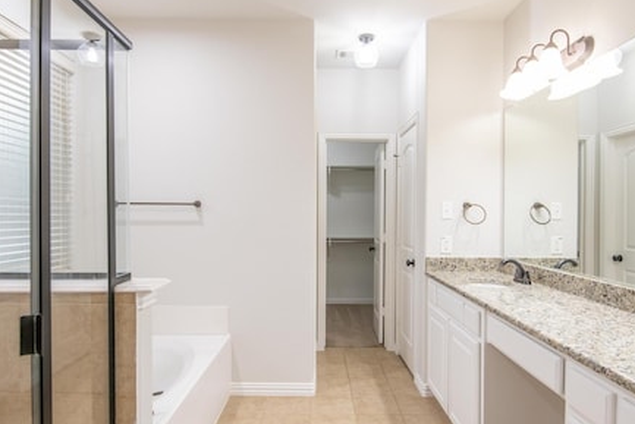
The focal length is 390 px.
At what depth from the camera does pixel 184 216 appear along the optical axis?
276 centimetres

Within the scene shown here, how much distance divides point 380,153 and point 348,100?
0.66m

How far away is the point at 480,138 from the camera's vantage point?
109 inches

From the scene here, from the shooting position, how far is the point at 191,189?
9.06 feet

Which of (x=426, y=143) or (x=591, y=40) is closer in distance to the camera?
(x=591, y=40)

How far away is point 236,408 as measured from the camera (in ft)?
8.39

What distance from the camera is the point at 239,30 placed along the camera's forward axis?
9.13 feet

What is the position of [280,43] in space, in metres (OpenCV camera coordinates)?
(-0.26, -1.20, 2.78)

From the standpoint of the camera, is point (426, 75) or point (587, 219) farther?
point (426, 75)

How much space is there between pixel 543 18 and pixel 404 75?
4.13 ft

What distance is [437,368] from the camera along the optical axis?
2443 millimetres

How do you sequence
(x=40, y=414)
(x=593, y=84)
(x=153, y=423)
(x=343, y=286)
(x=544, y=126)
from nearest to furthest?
(x=40, y=414) → (x=153, y=423) → (x=593, y=84) → (x=544, y=126) → (x=343, y=286)

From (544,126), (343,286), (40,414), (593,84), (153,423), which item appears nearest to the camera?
(40,414)

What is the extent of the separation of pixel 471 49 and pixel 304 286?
6.80 ft

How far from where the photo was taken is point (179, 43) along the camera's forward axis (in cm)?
278

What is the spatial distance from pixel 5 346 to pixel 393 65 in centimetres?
347

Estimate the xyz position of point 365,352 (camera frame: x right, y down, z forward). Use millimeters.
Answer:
(461, 1346, 3638)

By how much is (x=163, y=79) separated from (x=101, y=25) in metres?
1.36

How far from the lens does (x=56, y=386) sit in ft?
3.79

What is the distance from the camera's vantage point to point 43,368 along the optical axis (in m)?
1.10

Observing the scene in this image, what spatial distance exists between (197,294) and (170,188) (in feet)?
2.56

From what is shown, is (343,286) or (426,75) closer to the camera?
(426,75)

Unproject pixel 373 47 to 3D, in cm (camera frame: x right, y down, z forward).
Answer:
(42, -124, 296)
